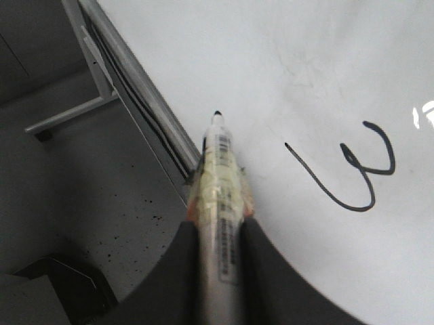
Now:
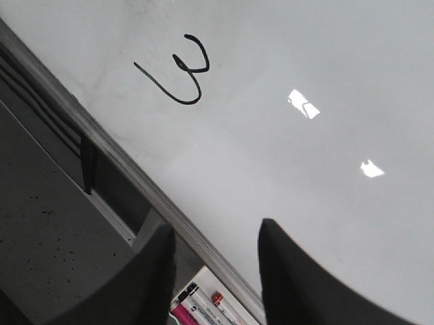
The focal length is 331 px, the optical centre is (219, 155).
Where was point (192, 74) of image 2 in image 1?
[366, 173]
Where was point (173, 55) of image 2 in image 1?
[342, 144]
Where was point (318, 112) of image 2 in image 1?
out of view
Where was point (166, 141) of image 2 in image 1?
[313, 245]
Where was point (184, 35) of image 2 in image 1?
[363, 122]
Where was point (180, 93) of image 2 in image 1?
[342, 194]
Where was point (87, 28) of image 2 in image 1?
[234, 93]
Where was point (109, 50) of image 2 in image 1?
[256, 123]
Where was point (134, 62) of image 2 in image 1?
[285, 143]
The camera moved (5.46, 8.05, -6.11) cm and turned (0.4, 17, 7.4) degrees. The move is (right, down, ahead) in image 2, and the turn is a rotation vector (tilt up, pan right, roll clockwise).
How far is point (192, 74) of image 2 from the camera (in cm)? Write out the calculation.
Same point in image 1: (366, 173)
Lens distortion: small
Corrected for the turn = (366, 173) rotated by (-0.4, -17, -7.4) degrees = (261, 162)
Parallax in y = 162 − 74 = 88 px
Pixels from centre = 162 − 155 = 7 px
Depth = (focal length × move down − pixels from centre × move ahead) / parallax = (331 × 8.05 − 7 × (-6.11)) / 88 = (2664.55 − (-42.77)) / 88 = 2707.32 / 88 = 30.8 cm
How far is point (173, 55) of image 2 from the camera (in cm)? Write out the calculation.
Same point in image 1: (342, 144)
Lens distortion: small
Corrected for the turn = (342, 144) rotated by (-0.4, -17, -7.4) degrees = (237, 138)
Parallax in y = 138 − 55 = 83 px
Pixels from centre = 138 − 155 = -17 px
Depth = (focal length × move down − pixels from centre × move ahead) / parallax = (331 × 8.05 − (-17) × (-6.11)) / 83 = (2664.55 − 103.87) / 83 = 2560.68 / 83 = 30.9 cm
